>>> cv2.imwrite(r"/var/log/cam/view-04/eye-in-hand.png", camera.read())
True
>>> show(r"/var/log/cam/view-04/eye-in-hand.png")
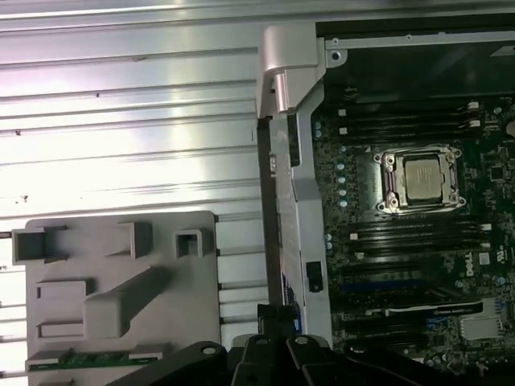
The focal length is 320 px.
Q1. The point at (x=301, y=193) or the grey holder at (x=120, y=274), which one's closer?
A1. the point at (x=301, y=193)

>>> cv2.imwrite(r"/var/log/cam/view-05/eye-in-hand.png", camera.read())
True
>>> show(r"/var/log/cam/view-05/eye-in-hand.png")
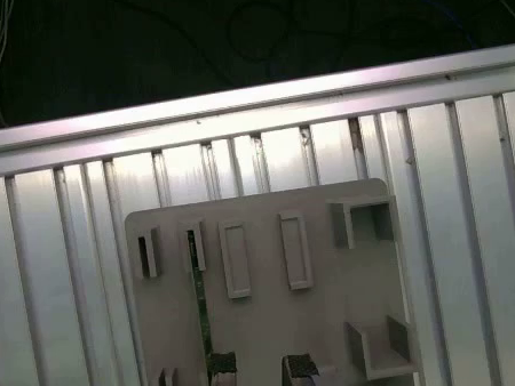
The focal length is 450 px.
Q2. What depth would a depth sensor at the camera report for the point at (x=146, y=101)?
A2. 117.0 cm

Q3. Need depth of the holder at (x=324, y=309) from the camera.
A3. 35.5 cm

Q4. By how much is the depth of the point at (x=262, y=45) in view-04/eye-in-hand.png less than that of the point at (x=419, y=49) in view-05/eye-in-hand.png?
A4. 99.1 cm

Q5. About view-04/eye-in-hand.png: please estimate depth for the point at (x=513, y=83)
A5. 33.7 cm

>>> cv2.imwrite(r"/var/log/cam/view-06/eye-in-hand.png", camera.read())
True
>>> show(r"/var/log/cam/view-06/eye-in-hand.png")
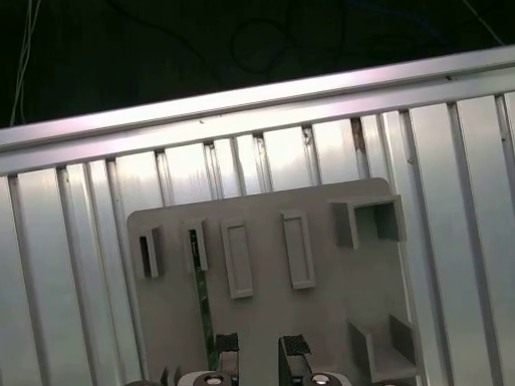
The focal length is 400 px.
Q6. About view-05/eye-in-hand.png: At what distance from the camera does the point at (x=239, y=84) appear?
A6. 118.2 cm

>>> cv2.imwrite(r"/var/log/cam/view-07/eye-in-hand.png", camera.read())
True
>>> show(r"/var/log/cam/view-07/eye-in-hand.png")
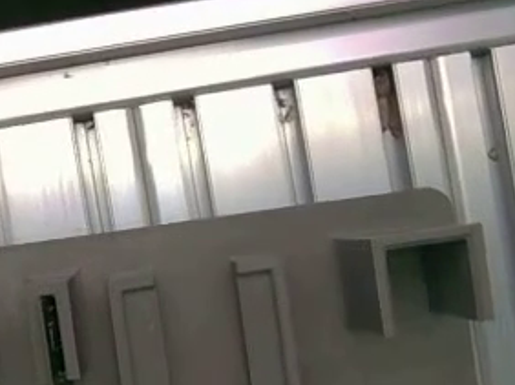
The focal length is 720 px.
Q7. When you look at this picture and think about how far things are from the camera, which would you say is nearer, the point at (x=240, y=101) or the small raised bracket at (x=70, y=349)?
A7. the small raised bracket at (x=70, y=349)

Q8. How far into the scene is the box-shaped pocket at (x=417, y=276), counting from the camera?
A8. 28.9 cm

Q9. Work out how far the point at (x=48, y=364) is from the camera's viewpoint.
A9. 23.9 cm

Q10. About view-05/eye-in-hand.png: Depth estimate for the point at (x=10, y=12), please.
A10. 116.0 cm

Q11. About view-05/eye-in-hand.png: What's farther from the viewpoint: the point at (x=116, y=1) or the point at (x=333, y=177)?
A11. the point at (x=116, y=1)

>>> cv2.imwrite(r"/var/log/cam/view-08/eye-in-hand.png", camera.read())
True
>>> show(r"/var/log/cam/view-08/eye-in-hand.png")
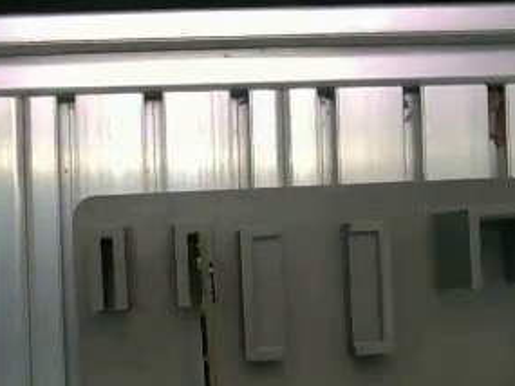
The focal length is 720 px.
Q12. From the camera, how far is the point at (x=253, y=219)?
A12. 32.3 cm

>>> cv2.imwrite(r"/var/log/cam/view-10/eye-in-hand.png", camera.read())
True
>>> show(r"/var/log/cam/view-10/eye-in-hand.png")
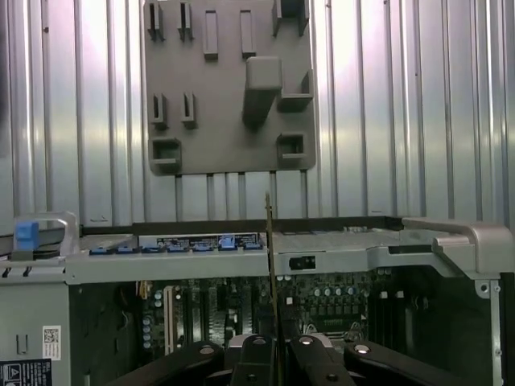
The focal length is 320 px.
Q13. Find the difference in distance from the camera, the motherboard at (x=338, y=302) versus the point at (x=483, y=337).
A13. 13.2 cm

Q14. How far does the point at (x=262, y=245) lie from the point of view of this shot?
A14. 26.4 cm

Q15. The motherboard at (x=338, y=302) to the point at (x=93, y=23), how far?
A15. 46.5 cm

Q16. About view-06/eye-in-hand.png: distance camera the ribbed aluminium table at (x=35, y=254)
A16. 30.8 cm

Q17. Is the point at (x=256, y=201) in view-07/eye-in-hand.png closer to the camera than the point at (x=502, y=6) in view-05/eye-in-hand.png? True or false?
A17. true

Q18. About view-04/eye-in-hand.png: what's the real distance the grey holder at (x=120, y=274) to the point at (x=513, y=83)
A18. 47.9 cm

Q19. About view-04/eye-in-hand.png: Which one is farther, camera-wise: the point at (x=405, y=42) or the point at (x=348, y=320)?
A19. the point at (x=348, y=320)

